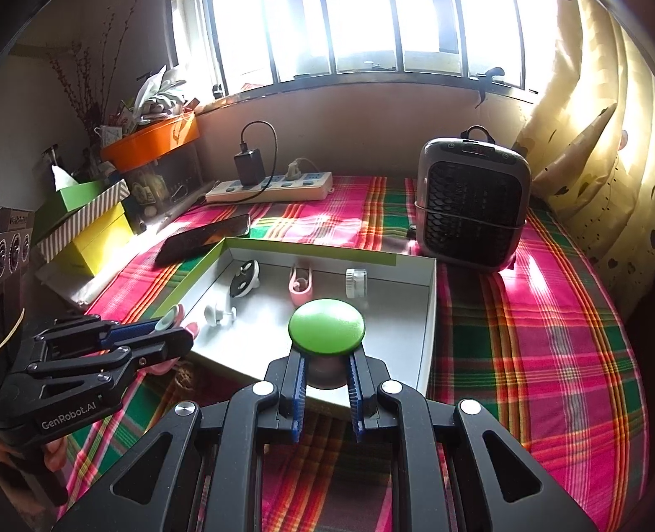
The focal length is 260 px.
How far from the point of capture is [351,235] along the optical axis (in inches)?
13.02

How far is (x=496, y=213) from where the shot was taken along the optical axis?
199mm

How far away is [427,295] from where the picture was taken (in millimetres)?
231

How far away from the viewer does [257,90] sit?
48.6 centimetres

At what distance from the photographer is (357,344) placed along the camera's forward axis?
100 millimetres

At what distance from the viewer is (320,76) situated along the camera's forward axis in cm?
44.1

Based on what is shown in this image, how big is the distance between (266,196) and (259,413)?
424 mm

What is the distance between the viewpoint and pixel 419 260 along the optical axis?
22.6cm

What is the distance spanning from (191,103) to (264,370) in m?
0.63

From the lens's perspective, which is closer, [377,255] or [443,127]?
[377,255]

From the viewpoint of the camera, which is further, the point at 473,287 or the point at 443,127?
the point at 443,127

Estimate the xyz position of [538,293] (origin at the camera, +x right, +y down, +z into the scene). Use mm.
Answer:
(233, 28, 213)

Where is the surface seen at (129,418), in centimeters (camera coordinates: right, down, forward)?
(-18.2, 13.9, 15.3)

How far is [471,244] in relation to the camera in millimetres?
228

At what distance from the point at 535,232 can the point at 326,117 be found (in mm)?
459

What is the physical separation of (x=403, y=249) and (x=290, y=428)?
0.857 feet

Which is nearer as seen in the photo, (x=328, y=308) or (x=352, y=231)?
(x=328, y=308)

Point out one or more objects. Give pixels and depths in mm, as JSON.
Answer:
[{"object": "green-topped knob", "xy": [326, 326], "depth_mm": 107}, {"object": "grey heater", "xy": [472, 206], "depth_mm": 210}]
